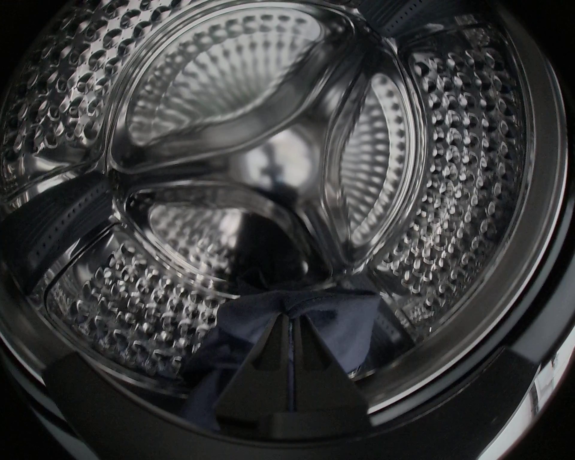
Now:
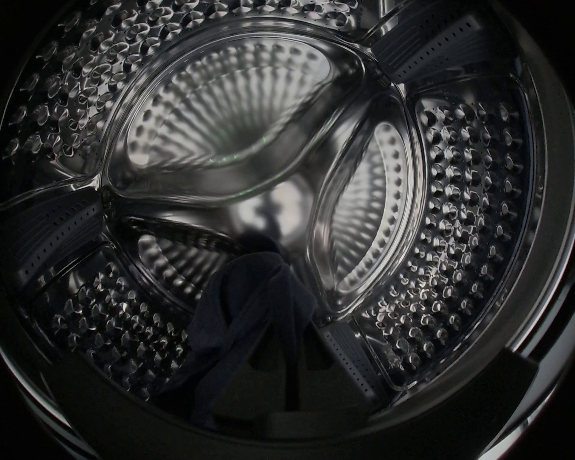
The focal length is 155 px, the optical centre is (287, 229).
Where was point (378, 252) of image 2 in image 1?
[388, 203]
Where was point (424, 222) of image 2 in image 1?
[429, 169]
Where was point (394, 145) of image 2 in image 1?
[392, 97]
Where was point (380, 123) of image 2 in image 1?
[375, 76]
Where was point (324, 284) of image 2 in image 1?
[339, 237]
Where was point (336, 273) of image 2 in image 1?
[349, 226]
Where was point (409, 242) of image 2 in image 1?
[416, 190]
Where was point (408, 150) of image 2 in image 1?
[406, 100]
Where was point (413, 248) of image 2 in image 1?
[421, 195]
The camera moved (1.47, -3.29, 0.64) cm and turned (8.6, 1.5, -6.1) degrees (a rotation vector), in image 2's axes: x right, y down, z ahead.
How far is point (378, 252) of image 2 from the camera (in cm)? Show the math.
Match in image 1: (388, 203)
Lens distortion: too large to triangulate
Estimated depth ≈ 26.8 cm
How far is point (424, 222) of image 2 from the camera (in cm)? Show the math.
Match in image 1: (429, 169)
Lens distortion: too large to triangulate
Estimated depth ≈ 19.7 cm
